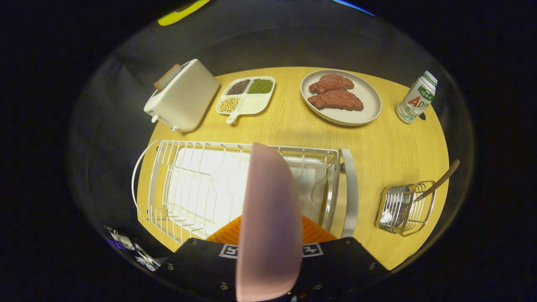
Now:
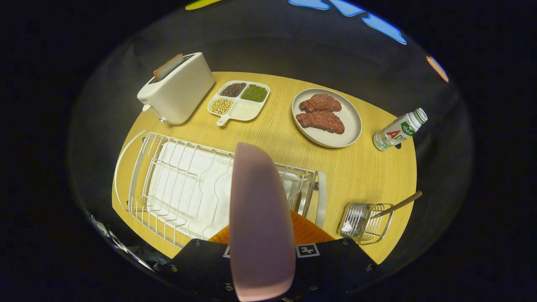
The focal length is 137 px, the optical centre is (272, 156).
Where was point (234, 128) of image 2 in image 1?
[246, 123]
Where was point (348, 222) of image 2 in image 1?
[388, 211]
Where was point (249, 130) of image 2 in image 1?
[261, 122]
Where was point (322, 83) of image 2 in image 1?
[326, 65]
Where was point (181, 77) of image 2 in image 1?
[182, 83]
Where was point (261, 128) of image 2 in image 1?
[274, 118]
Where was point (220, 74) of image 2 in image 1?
[224, 76]
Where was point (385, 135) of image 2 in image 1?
[407, 105]
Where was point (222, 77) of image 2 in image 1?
[226, 79]
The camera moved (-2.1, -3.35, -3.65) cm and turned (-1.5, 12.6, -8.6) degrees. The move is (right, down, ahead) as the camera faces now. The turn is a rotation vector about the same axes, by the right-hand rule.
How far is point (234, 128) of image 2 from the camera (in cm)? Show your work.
In image 1: (246, 123)
Lens distortion: too large to triangulate
Estimated depth ≈ 32.8 cm
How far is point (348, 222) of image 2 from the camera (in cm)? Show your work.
In image 1: (388, 211)
Lens distortion: too large to triangulate
Estimated depth ≈ 23.2 cm
